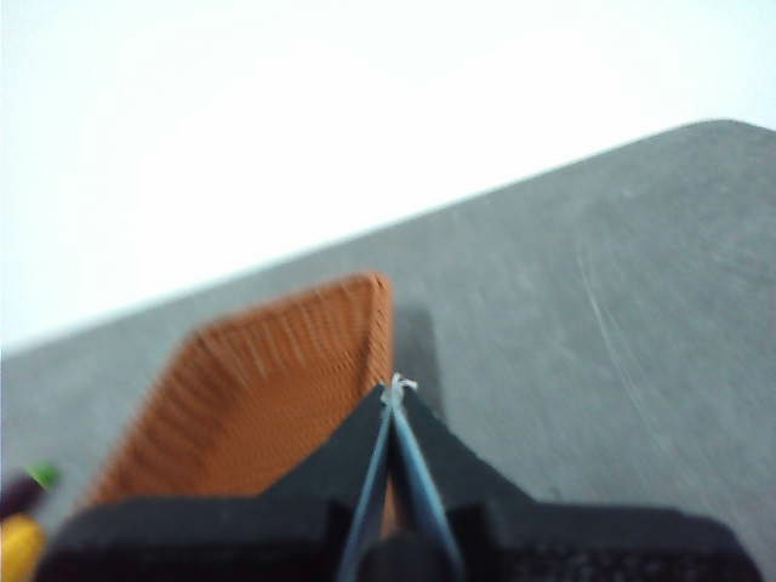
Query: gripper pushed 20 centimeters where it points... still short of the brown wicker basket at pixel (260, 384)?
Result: Yes
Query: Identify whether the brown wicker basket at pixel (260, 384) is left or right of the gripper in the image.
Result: The brown wicker basket at pixel (260, 384) is positioned to the gripper's left.
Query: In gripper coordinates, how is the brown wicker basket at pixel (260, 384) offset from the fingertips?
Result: The fingertips will meet the brown wicker basket at pixel (260, 384) after a gripper-frame move of 11.9 centimeters to the left, 17.9 centimeters down and 30.0 centimeters forward.
